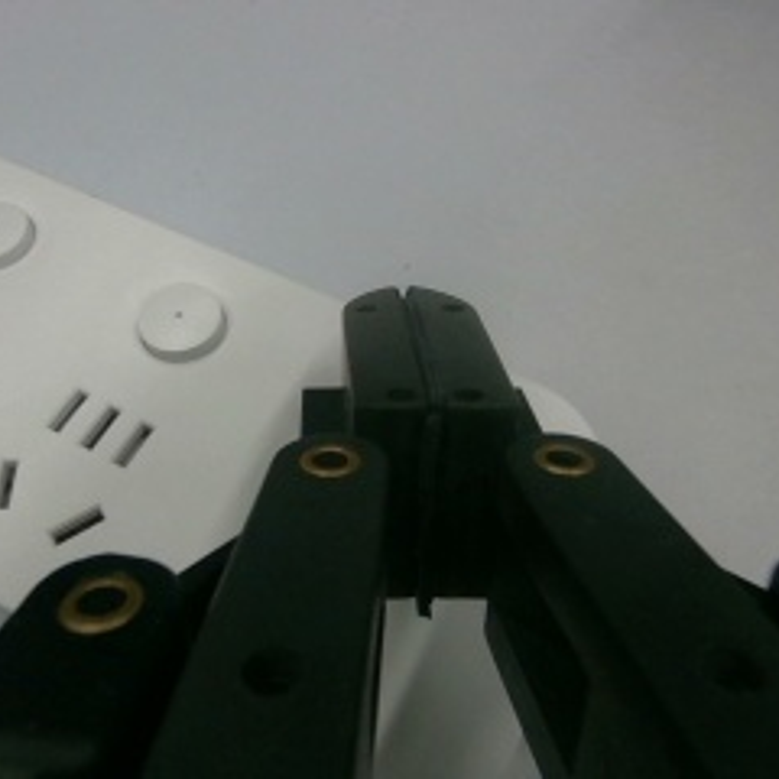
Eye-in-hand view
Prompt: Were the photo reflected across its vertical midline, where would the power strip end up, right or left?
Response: Right.

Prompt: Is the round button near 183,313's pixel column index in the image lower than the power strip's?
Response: No.

